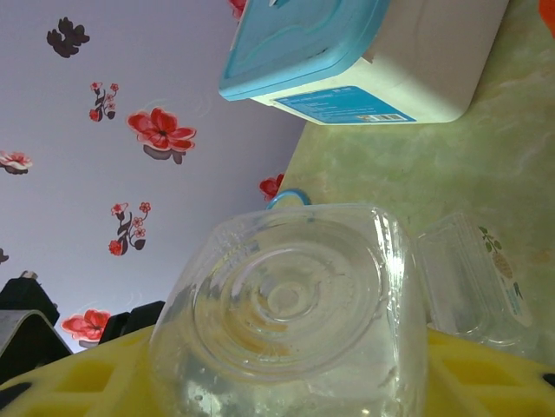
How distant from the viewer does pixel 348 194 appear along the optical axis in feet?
1.55

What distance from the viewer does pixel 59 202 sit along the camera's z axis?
0.57m

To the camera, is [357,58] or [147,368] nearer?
[147,368]

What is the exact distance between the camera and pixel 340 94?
1.196ft

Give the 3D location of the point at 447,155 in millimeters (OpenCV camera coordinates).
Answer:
(178, -57, 357)

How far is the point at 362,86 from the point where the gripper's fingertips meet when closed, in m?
0.28

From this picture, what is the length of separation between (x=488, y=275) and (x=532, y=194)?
0.09 metres

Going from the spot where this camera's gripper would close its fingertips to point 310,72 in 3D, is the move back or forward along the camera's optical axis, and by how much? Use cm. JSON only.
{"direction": "forward", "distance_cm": 19.5}

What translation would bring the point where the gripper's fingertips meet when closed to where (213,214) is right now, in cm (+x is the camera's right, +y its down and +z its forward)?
(-13.7, -2.6, 59.8)

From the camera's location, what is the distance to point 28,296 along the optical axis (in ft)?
0.35

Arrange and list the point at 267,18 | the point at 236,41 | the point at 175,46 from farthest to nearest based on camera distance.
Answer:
the point at 175,46, the point at 236,41, the point at 267,18

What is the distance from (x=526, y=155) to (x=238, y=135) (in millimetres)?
485

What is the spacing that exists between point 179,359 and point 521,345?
11.27 inches

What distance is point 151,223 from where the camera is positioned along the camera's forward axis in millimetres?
644

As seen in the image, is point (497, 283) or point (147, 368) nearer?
point (147, 368)

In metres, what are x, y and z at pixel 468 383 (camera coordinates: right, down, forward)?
(0.035, 0.033, 0.063)

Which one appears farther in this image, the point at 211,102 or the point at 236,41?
the point at 211,102

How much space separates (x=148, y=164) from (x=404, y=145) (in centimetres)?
43.8

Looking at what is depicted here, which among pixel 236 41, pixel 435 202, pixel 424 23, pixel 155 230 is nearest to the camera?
pixel 424 23

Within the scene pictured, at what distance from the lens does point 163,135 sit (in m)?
0.61

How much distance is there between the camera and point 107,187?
23.38 inches

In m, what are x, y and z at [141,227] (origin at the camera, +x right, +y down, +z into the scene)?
(-0.262, 0.034, 0.638)

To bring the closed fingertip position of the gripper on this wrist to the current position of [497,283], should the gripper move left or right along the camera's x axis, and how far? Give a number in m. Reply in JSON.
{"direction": "right", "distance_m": 0.155}

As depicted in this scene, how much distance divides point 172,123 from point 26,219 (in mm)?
289

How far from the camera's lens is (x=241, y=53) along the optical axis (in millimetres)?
464

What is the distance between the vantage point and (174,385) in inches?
2.52

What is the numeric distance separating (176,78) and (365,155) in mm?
357
